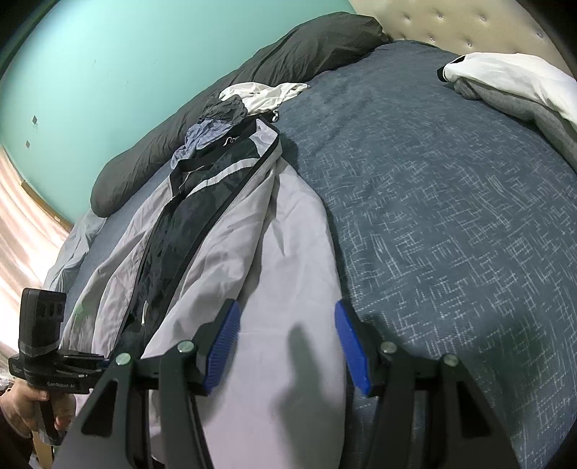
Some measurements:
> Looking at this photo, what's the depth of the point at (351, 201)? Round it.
About 22cm.
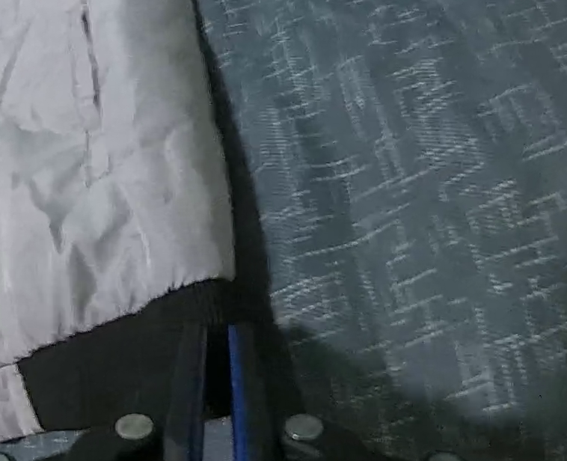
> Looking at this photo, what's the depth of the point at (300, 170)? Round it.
About 15cm.
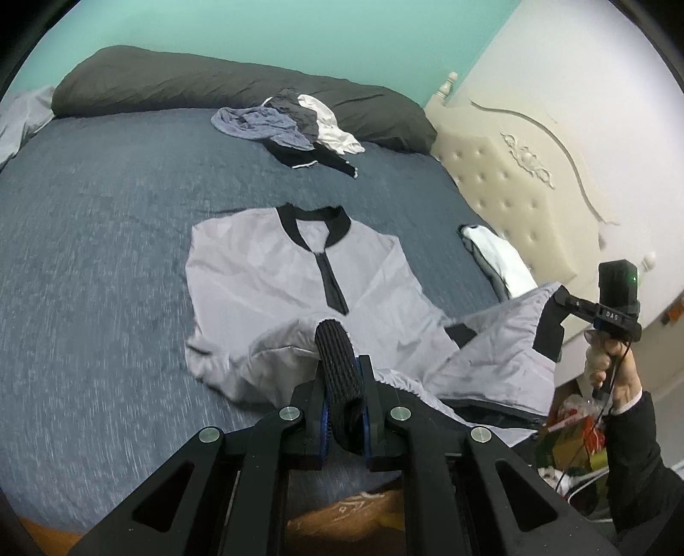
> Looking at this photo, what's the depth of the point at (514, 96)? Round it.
About 81cm.
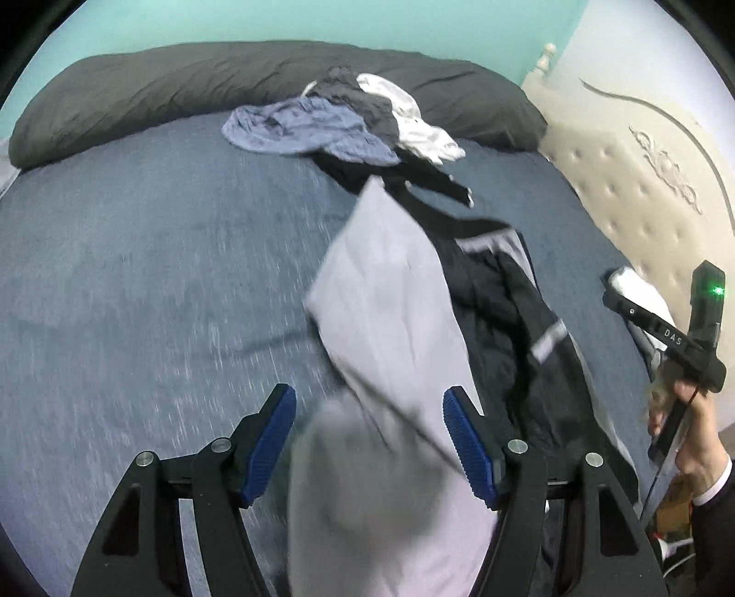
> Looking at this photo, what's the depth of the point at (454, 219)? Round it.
About 42cm.
